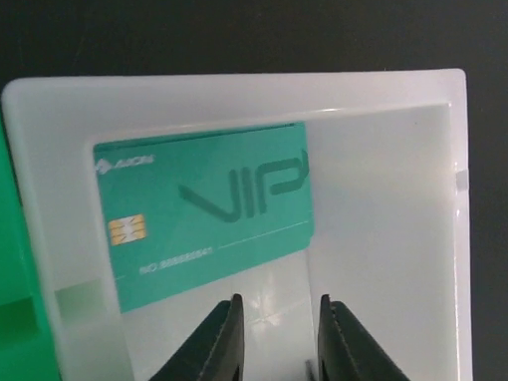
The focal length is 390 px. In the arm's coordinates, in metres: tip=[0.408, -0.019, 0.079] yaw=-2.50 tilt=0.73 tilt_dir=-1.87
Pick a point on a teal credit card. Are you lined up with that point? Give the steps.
Teal credit card: at (205, 206)
Spot straight below the gripper: (187, 268)
Error right in the image ≈ 0.007 m
Error up in the image ≈ 0.022 m
Image right, in the arm's axes = (cos(yaw), sin(yaw)) = (cos(-2.50), sin(-2.50)) = (-0.801, -0.598)
Image up, in the arm's axes = (-sin(yaw), cos(yaw)) = (0.598, -0.801)
Move = error right * image right + error up * image up = 0.007 * (-0.801, -0.598) + 0.022 * (0.598, -0.801) = (0.008, -0.022) m
Goal = tip + move = (0.408, -0.019) + (0.008, -0.022) = (0.416, -0.041) m
Distance to move = sqrt(0.008^2 + (-0.022)^2) = 0.023 m
Lined up (within 0.02 m)? 0.023 >= 0.02, so no
